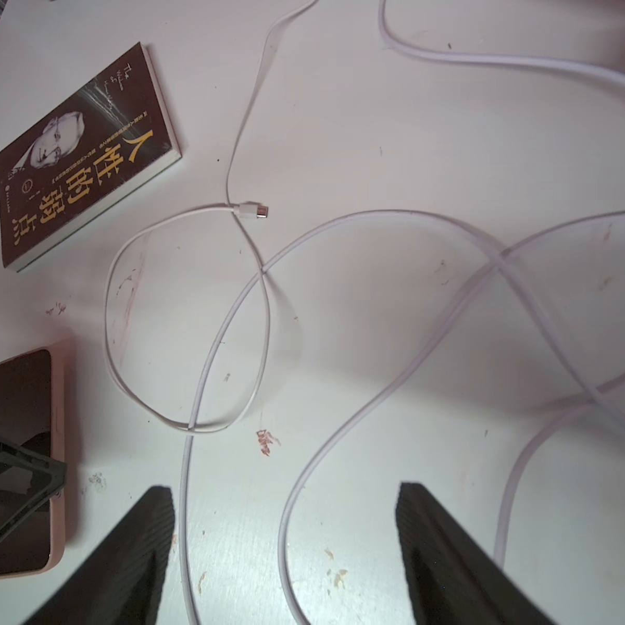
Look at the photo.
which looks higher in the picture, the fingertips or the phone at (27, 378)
The phone at (27, 378) is higher in the picture.
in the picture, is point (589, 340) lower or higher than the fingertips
In the picture, point (589, 340) appears higher than the fingertips.
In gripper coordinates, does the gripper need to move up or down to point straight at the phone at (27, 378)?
It's down in the gripper's frame.
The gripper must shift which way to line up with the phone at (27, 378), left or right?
Left for the phone at (27, 378).
